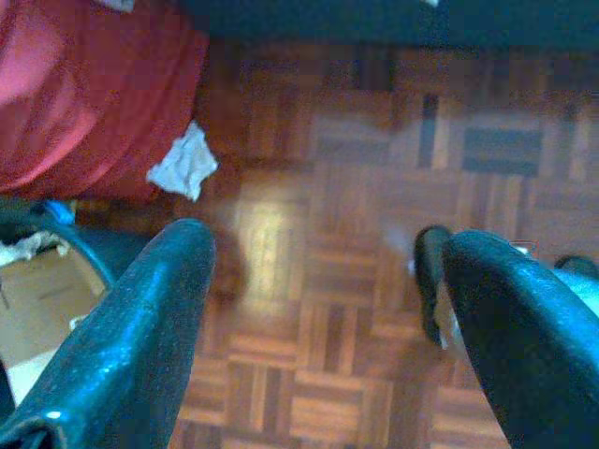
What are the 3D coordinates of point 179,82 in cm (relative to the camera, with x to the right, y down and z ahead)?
(-19.7, -23.2, 61.8)

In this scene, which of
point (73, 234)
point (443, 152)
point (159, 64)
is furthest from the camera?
point (443, 152)

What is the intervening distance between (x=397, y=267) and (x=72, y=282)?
53.5cm

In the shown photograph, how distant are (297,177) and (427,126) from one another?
0.792 feet

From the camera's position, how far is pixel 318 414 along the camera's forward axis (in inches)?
27.25

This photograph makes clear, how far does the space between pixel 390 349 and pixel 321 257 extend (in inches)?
8.05

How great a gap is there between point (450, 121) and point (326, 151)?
0.218 meters

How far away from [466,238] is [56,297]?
25.48 inches

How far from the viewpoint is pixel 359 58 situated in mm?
653

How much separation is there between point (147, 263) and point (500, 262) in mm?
71

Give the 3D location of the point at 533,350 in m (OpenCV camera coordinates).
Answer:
(0.040, 0.022, 0.064)

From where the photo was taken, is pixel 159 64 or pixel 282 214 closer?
pixel 159 64

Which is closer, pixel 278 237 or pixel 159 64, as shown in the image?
pixel 159 64

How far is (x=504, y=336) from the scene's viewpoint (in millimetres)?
72

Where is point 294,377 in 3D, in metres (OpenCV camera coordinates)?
(-0.009, 0.286, 0.695)

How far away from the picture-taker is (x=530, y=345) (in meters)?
0.065

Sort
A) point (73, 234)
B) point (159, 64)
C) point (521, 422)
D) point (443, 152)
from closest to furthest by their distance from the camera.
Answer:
point (521, 422) → point (73, 234) → point (159, 64) → point (443, 152)

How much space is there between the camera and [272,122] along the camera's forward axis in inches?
26.67

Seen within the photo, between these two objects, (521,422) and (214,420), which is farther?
(214,420)

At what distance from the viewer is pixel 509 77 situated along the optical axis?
0.624m

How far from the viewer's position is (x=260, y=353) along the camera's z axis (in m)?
0.702

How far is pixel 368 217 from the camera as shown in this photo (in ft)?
2.170

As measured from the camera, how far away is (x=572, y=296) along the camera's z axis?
65 millimetres
